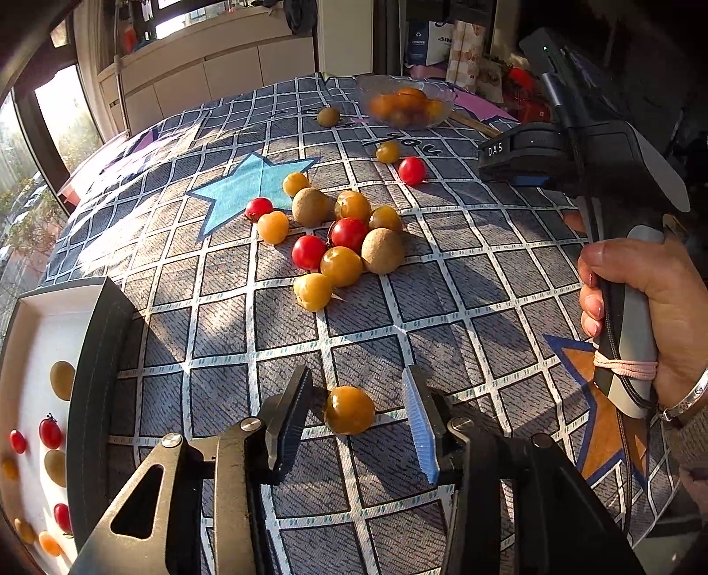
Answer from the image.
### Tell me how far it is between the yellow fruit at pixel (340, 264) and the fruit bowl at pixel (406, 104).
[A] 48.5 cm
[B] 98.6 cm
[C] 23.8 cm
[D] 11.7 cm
C

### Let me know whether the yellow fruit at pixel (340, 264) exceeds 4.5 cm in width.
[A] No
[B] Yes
A

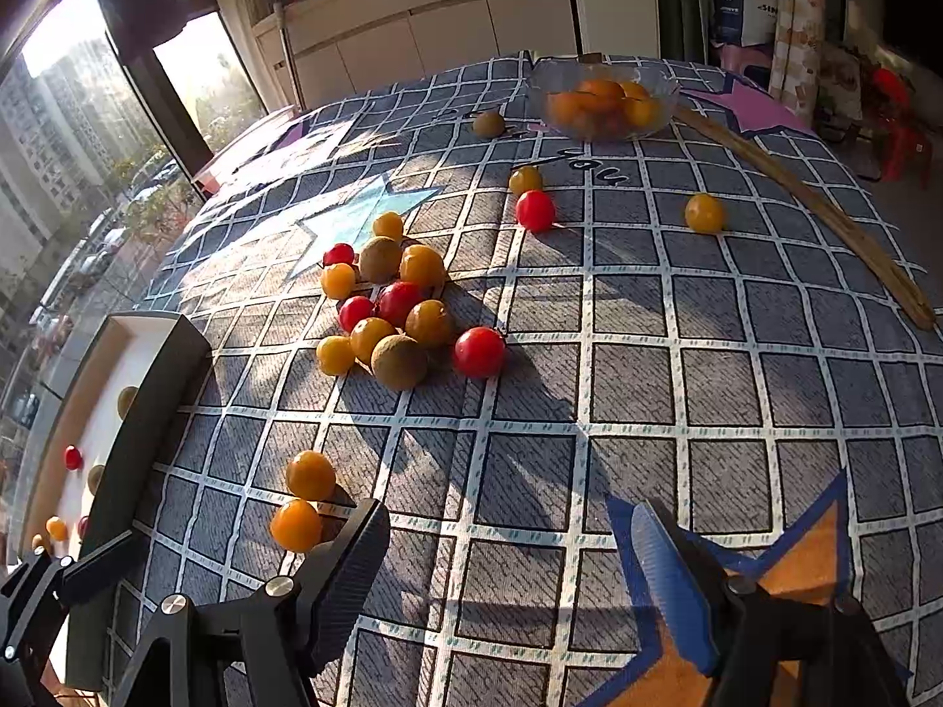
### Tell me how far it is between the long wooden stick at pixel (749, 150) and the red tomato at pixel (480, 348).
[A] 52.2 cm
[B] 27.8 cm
B

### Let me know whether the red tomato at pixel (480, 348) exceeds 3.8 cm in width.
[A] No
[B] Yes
A

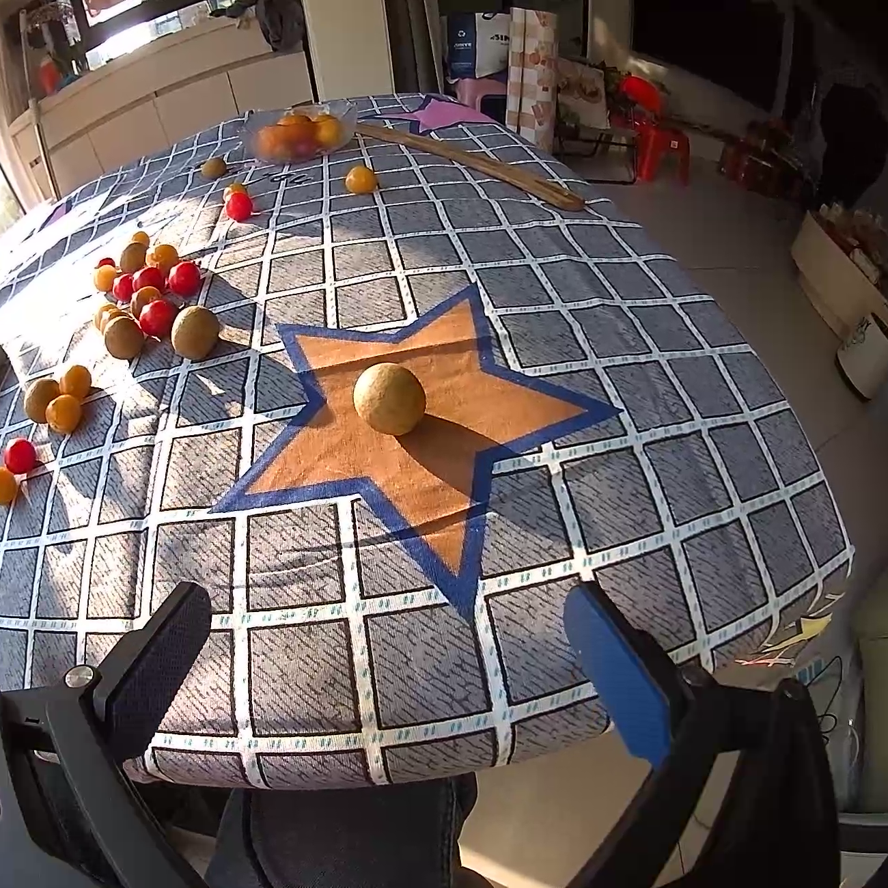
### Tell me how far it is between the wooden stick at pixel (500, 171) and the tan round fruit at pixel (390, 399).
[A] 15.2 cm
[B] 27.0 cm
B

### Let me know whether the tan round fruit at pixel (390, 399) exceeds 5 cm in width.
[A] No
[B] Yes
A

